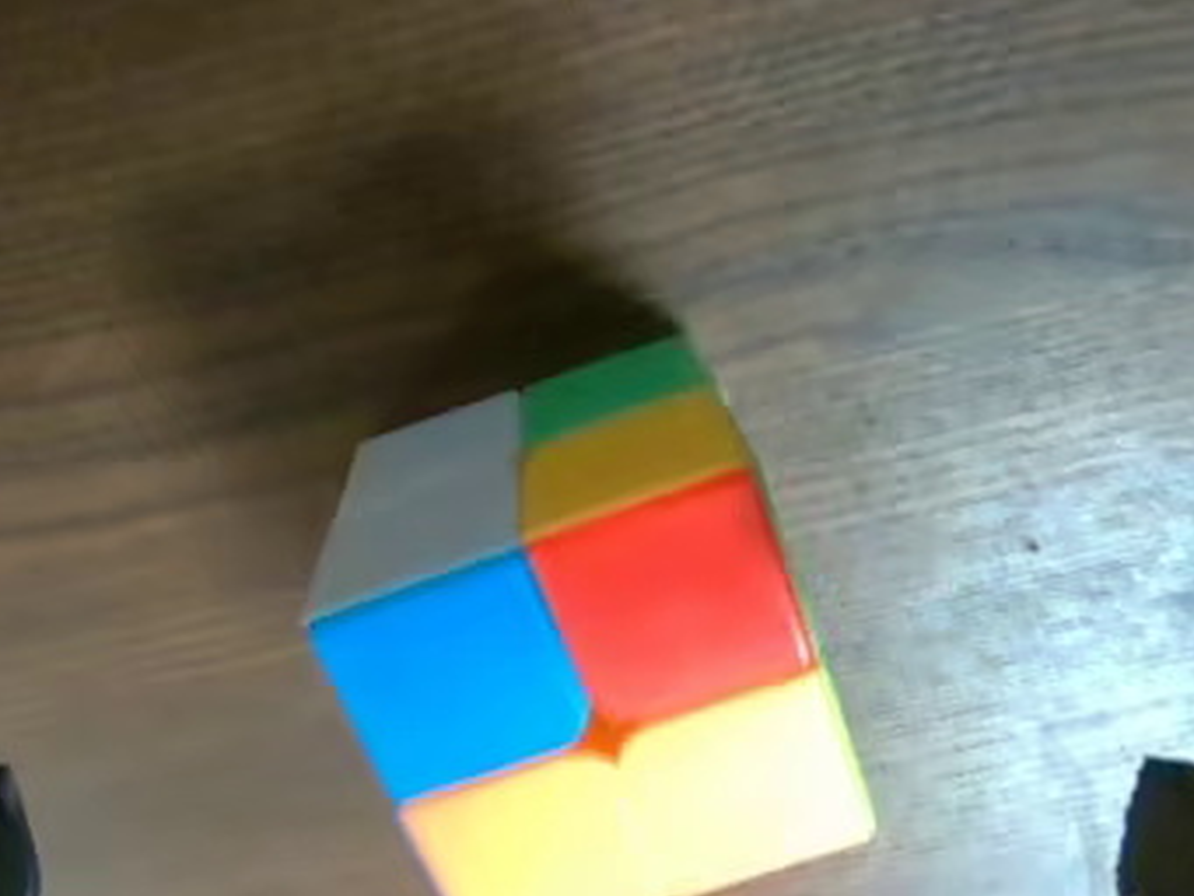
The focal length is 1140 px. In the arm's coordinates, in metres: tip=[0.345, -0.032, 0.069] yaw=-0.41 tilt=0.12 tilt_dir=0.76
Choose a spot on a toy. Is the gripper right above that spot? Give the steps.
Toy: at (565, 645)
Going straight down, the gripper lands at: (537, 662)
Offset right in the image: about 0.004 m
Offset up in the image: about 0.002 m
Image right, in the arm's axes = (cos(yaw), sin(yaw)) = (cos(-0.41), sin(-0.41)) = (0.917, -0.399)
Image up, in the arm's axes = (-sin(yaw), cos(yaw)) = (0.399, 0.917)
Move = offset right * image right + offset up * image up = 0.004 * (0.917, -0.399) + 0.002 * (0.399, 0.917) = (0.004, 0.000) m
Target = tip + move = (0.345, -0.032) + (0.004, 0.000) = (0.349, -0.032) m
Distance to move = sqrt(0.004^2 + 0.000^2) = 0.004 m
Lined up (within 0.02 m)? 0.004 < 0.02, so yes
